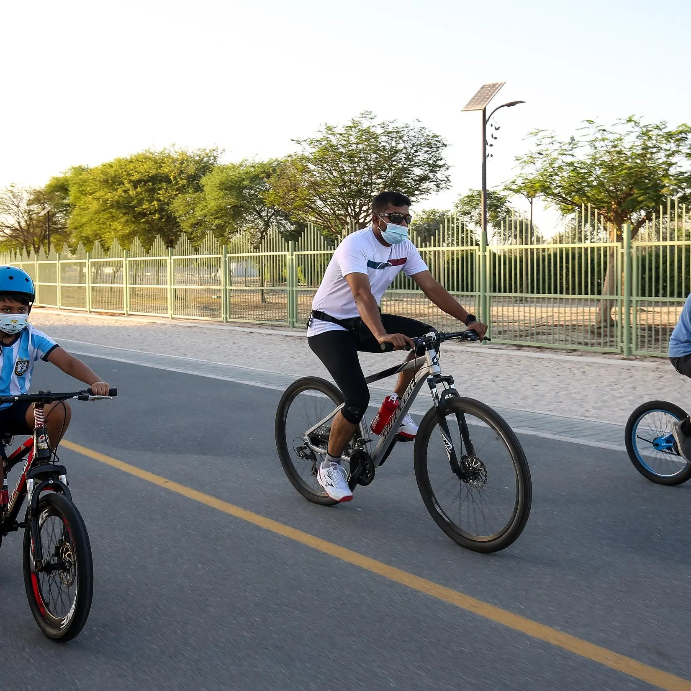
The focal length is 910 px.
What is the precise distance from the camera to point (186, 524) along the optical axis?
17.6 feet

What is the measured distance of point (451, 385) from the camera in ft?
16.0

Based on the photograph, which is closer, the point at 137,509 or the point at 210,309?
the point at 137,509

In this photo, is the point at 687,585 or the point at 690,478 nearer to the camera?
the point at 687,585

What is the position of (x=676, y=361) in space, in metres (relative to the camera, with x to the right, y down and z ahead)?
(2.17, 0.10, 5.95)

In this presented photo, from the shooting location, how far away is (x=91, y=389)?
3.82 m

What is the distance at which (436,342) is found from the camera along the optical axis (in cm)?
493

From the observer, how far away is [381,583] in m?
4.32

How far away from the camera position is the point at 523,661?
3.40 m

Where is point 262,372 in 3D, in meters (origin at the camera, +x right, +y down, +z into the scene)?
(-1.24, 0.41, 13.57)

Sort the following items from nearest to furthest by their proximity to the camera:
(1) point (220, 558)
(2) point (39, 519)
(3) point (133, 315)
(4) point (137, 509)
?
(2) point (39, 519) → (1) point (220, 558) → (4) point (137, 509) → (3) point (133, 315)

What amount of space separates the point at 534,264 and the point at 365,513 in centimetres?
1180

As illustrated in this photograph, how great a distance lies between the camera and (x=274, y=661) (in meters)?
3.43

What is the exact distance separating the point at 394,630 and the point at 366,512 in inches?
75.5

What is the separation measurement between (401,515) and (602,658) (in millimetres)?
2227

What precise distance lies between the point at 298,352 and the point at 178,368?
3764mm

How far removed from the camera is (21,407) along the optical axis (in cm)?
424

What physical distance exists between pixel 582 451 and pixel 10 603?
485 centimetres

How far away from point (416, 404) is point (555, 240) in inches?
286

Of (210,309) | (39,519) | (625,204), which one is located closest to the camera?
(39,519)

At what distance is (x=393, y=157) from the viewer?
109 feet

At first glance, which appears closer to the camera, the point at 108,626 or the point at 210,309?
the point at 108,626

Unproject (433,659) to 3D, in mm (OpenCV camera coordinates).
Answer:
(333, 1184, 3426)
